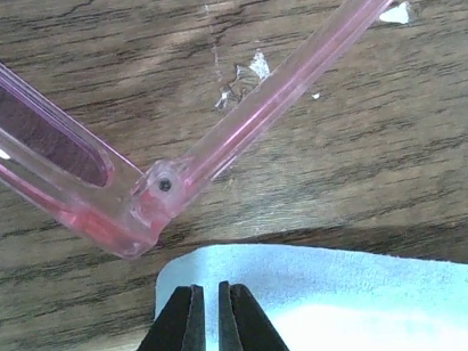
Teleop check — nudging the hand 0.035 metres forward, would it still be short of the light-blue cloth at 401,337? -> Nope.
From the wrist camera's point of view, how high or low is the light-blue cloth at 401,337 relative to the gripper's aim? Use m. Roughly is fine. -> Offset is 0.03 metres down.
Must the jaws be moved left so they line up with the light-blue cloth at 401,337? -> Nope.
